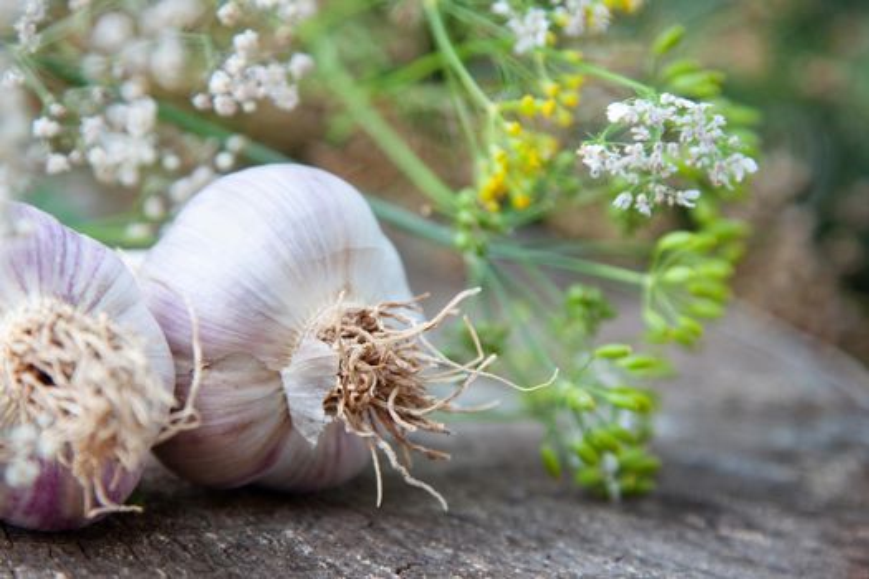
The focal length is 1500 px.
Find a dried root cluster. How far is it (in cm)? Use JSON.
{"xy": [394, 378], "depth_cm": 26.5}
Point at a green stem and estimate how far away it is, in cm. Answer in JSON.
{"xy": [378, 124], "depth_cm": 36.9}
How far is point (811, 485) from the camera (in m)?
0.338
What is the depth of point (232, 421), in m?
0.257
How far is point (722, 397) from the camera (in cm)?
40.4
